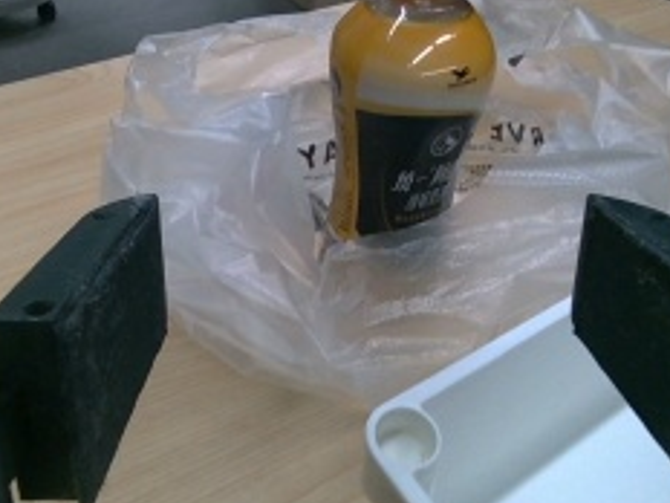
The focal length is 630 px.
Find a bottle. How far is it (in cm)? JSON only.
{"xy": [411, 47], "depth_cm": 20.1}
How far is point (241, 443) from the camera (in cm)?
23.7
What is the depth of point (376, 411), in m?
0.162
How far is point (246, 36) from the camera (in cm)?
31.9
